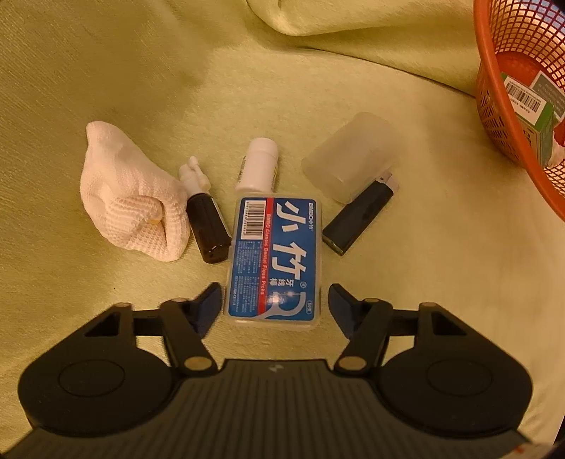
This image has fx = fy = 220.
Question: Guess how far the small white bottle near 257,167 is from the lens. Report lengths in millimetres. No need to be exact. Number only.
Answer: 143

Question: Which is farther out, the dark lighter near 360,215 or the soft knitted white cloth near 130,197?
Answer: dark lighter

Question: Depth comparison between the floss box near 273,259 and the dark vial near 208,227: which is farther?
Answer: dark vial

Question: Identify the one closer to the camera: pixel 461,120 or pixel 129,258.
Answer: pixel 129,258

Question: Pixel 121,261 is how far from the camera in millimetres? No need to be exact. Number only.
Answer: 145

Question: Give me the difference in range between pixel 230,172 and pixel 211,340, the first being farther. Report lengths in millimetres. No need to be exact. Number only.
Answer: 30

Question: How far back from the lens is pixel 159,351 in millimetres? No need to be exact. Number only.
Answer: 130

